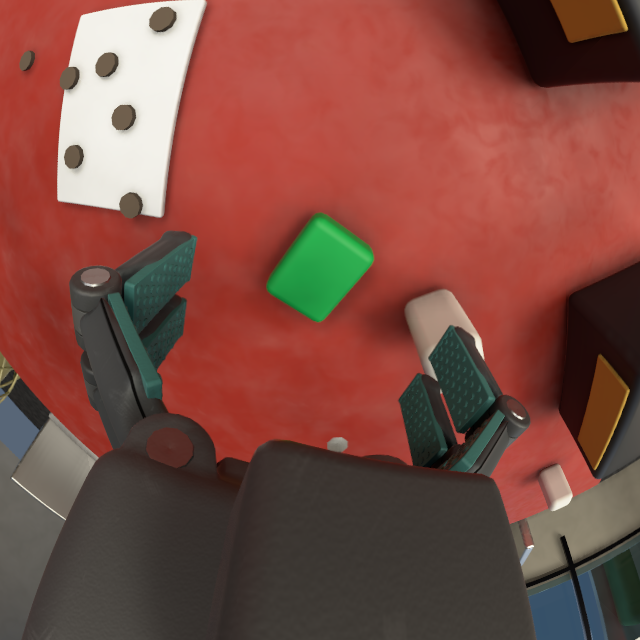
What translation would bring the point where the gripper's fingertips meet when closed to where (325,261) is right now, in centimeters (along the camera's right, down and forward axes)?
(0.8, -4.9, 10.4)

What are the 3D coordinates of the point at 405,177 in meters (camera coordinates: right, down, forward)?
(0.069, -0.115, 0.228)

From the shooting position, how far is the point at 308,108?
20.3 centimetres

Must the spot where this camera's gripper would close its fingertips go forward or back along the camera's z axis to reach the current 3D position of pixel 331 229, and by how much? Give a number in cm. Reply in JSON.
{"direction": "forward", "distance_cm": 9.2}

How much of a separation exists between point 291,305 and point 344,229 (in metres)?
0.08

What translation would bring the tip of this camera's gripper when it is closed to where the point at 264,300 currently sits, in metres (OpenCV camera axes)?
(-0.049, -0.023, 0.159)

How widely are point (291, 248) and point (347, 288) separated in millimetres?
55

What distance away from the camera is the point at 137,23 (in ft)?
0.48

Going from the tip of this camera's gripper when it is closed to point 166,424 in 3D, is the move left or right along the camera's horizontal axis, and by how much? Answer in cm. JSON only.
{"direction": "left", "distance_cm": 2.3}

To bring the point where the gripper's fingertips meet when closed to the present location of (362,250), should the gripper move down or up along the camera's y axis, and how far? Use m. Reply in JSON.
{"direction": "up", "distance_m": 0.058}

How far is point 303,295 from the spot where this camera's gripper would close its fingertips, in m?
0.12

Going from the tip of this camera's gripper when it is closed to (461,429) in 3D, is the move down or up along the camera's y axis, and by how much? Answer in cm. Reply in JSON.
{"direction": "down", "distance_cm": 3.6}

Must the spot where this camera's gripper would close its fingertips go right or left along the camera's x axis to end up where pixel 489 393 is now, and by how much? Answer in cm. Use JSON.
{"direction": "right", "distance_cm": 6.2}

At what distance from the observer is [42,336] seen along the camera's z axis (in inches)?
13.44

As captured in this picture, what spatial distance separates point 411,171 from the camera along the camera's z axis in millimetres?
225

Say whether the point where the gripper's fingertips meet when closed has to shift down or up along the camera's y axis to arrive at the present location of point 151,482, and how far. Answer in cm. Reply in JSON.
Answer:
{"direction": "down", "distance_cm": 2.0}

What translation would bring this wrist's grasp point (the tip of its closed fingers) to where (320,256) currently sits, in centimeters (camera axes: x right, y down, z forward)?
(0.4, -5.3, 10.2)

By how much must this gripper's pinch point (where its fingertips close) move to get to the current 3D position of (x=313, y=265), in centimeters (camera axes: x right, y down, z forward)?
(-0.1, -4.7, 10.6)

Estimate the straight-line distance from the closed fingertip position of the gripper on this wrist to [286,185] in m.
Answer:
0.15

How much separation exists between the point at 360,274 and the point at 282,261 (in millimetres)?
63
